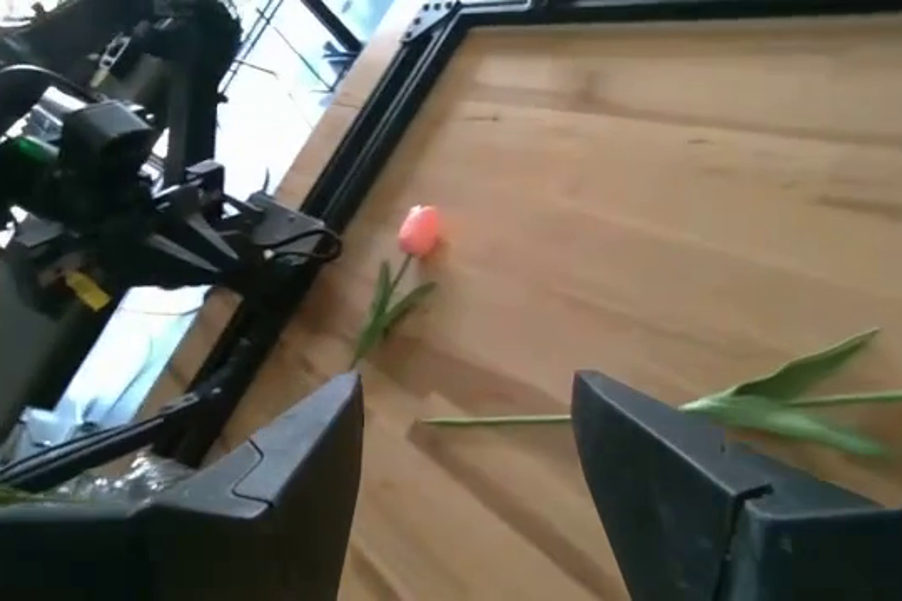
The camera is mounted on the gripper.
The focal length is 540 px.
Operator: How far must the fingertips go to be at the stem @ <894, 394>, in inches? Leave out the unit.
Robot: 10.8
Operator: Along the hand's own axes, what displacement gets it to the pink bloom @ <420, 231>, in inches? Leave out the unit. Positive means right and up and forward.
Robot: (-0.7, -2.3, 15.1)
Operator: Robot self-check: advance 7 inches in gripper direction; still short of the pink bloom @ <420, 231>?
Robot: yes
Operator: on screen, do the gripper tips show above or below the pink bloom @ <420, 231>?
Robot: below
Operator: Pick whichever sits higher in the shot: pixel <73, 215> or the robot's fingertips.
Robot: pixel <73, 215>
